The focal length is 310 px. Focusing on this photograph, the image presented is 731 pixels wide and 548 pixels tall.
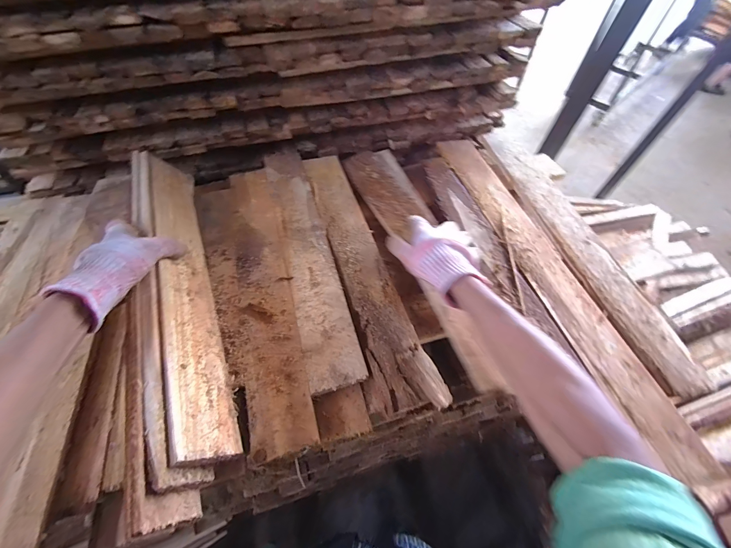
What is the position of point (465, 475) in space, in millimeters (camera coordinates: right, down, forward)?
(391, 791, 1220)

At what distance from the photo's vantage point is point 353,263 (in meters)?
0.47

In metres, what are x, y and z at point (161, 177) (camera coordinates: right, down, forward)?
(-0.337, -0.160, 0.516)

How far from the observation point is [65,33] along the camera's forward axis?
1.349 feet

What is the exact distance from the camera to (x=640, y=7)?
750mm

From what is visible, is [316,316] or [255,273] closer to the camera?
[316,316]

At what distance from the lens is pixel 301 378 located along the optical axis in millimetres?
370

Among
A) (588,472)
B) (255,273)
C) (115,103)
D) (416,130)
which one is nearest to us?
(588,472)

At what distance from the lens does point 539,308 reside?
0.45 m

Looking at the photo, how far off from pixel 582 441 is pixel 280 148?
2.185 ft

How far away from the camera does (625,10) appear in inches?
30.61

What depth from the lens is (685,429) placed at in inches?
13.89

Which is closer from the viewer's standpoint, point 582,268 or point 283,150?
point 582,268

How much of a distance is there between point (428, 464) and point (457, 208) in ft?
3.83

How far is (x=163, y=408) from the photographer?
11.34 inches

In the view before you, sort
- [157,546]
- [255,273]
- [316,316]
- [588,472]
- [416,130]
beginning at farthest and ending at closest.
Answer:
[157,546] → [416,130] → [255,273] → [316,316] → [588,472]

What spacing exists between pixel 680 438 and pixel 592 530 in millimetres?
248

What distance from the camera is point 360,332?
40.9cm

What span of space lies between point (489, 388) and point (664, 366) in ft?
0.75

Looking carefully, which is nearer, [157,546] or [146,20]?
[146,20]

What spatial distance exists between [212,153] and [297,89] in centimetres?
21.2

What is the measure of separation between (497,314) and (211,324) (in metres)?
0.34

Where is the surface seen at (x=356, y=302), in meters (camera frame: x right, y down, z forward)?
(-0.012, 0.040, 0.434)
